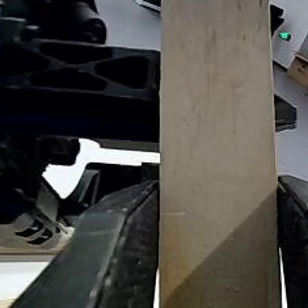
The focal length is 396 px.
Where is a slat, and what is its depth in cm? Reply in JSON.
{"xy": [218, 30], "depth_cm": 10.7}
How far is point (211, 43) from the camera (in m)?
0.107
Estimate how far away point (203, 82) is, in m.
0.104
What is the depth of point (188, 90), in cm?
10.3
